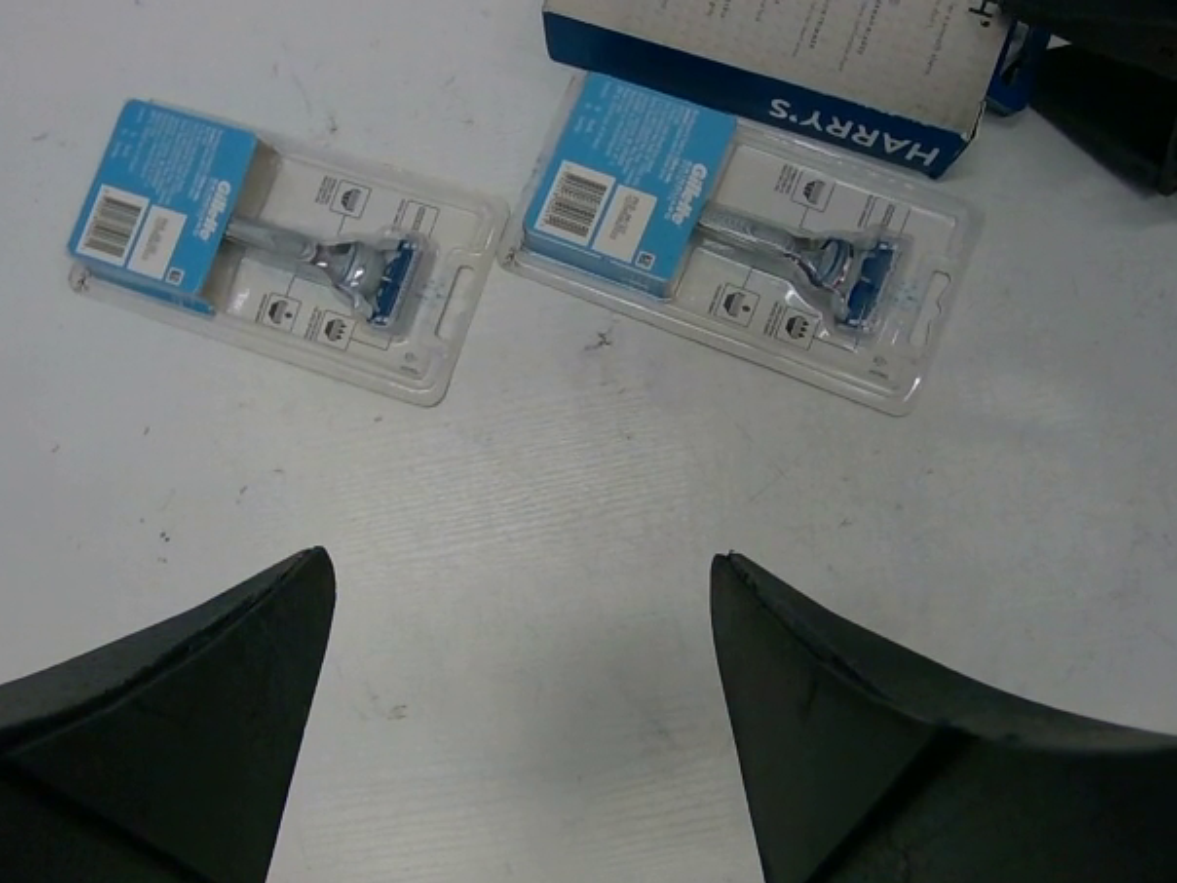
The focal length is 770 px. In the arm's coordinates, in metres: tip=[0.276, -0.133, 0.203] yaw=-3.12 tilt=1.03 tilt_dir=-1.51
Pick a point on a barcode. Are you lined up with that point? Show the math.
Barcode: pixel (117, 213)
Going straight down, the gripper lands at: (573, 576)
Error right in the image ≈ -0.206 m
Error up in the image ≈ 0.162 m
Image right, in the arm's axes = (cos(yaw), sin(yaw)) = (cos(-3.12), sin(-3.12)) = (-1.000, -0.022)
Image up, in the arm's axes = (-sin(yaw), cos(yaw)) = (0.022, -1.000)
Move = error right · image right + error up · image up = -0.206 · (-1.000, -0.022) + 0.162 · (0.022, -1.000) = (0.210, -0.157) m
New position = tip + move = (0.276, -0.133) + (0.210, -0.157) = (0.486, -0.290) m
Length of the move = √(0.210² + (-0.157)²) = 0.262 m
Lined up (within 0.02 m)? 0.262 ≥ 0.02, so no
